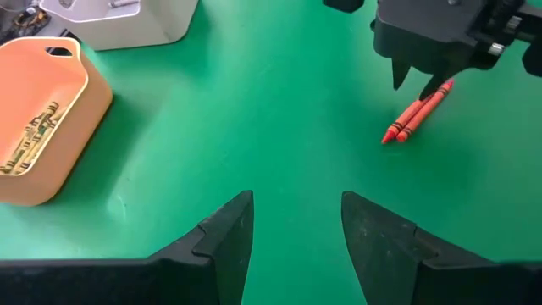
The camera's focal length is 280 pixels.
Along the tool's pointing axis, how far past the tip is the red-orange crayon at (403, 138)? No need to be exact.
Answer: 15 cm
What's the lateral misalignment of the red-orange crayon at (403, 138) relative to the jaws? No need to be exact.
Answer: right 11 cm
